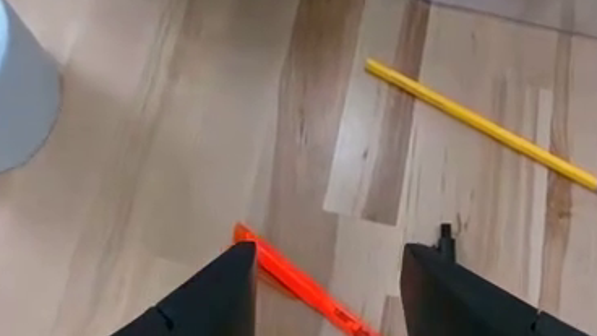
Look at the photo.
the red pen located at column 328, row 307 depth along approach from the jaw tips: 15.4 cm
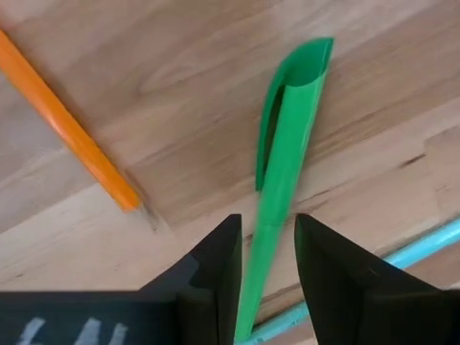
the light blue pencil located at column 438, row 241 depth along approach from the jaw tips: 2.1 cm
